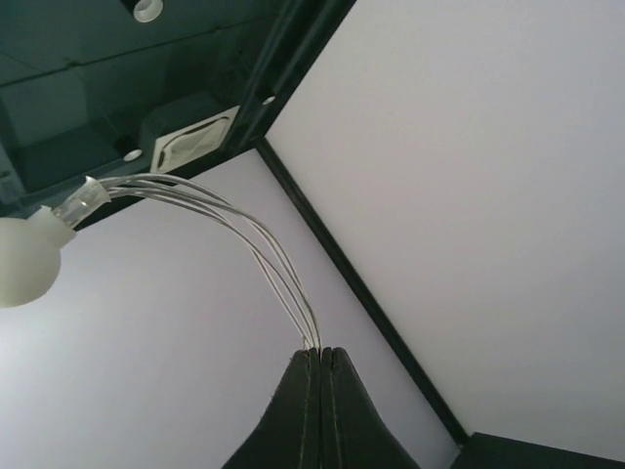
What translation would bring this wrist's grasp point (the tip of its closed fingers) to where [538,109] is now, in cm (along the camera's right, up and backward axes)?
(30.4, 20.1, -40.9)

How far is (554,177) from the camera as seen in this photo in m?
0.530

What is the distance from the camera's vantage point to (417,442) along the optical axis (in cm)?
96.3

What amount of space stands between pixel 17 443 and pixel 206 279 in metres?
0.424

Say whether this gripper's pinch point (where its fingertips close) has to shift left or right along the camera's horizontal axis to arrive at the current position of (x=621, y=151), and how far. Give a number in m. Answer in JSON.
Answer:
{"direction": "right", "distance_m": 0.379}

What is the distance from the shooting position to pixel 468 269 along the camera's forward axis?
2.367 ft

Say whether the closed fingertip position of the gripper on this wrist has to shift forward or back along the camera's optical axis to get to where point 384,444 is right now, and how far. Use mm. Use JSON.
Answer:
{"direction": "back", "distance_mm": 42}

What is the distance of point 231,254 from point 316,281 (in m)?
0.226

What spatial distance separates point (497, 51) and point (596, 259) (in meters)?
0.325

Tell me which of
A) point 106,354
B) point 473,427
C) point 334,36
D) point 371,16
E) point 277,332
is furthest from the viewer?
point 473,427

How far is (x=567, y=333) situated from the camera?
0.636 meters

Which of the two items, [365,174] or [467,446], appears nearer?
[365,174]

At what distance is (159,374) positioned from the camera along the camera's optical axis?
2.492 feet

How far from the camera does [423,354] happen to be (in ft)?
3.168

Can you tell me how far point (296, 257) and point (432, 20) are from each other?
0.595m

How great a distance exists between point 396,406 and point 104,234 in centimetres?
80.2

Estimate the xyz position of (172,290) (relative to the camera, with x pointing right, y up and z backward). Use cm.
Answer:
(-29.1, -11.8, -81.6)

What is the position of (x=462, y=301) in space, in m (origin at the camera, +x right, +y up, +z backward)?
(0.312, -0.133, -0.773)

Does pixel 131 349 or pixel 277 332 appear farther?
pixel 277 332

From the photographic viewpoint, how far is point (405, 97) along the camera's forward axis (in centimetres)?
63.9

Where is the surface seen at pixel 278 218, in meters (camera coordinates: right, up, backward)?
(-0.076, 0.044, -0.980)

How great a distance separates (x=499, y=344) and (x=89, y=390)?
0.795m

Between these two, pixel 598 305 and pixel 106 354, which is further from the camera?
pixel 106 354

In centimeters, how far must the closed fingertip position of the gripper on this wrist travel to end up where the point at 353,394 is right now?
2.9

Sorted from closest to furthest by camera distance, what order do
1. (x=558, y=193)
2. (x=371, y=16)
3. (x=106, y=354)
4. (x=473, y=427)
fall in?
1. (x=558, y=193)
2. (x=371, y=16)
3. (x=106, y=354)
4. (x=473, y=427)

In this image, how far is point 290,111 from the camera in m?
0.867

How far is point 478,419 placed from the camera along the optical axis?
0.937 m
